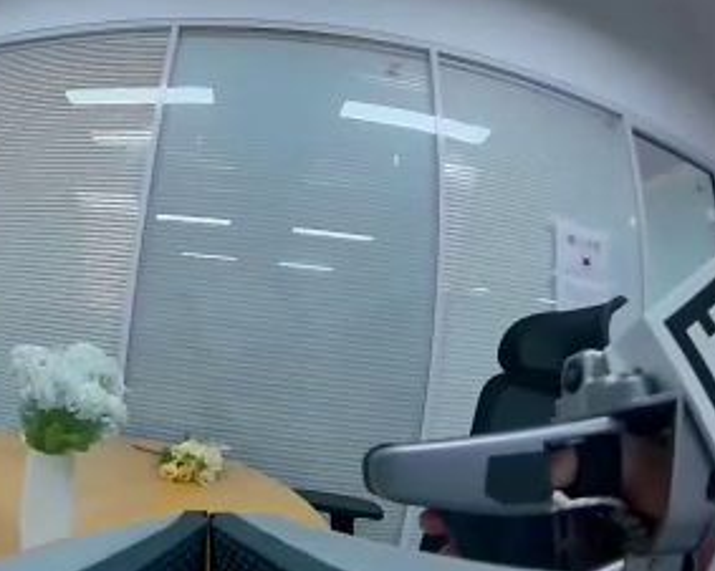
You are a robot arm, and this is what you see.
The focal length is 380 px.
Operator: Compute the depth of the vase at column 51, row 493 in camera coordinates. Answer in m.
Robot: 0.31 metres
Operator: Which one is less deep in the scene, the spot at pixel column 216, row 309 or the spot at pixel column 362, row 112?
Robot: The spot at pixel column 216, row 309
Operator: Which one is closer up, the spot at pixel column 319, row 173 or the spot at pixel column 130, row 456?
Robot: The spot at pixel column 130, row 456
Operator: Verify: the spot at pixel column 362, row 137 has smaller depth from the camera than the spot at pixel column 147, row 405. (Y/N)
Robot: N
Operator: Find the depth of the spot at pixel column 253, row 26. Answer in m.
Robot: 1.47 metres
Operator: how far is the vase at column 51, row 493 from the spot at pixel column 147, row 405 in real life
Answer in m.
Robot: 0.90 metres
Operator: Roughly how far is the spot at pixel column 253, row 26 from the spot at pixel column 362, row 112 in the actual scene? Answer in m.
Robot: 0.60 metres
